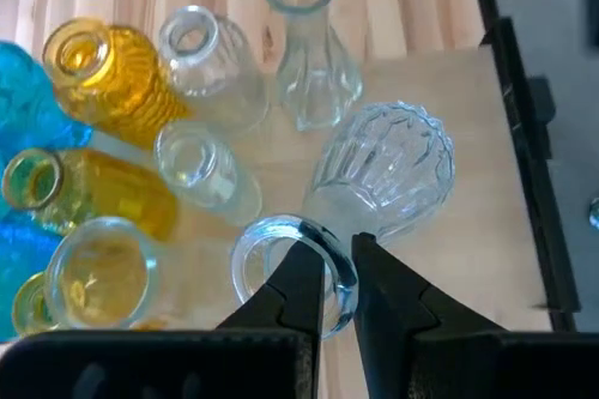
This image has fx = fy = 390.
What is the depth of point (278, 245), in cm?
11.1
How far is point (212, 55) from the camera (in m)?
0.228
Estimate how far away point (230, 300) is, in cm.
27.9
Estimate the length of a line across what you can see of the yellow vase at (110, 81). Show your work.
Actual span ≈ 9.8 cm
Opposite edges: (76, 18), (147, 149)
Span in pixels = sqrt((147 - 76)^2 + (149 - 18)^2) = 149 px
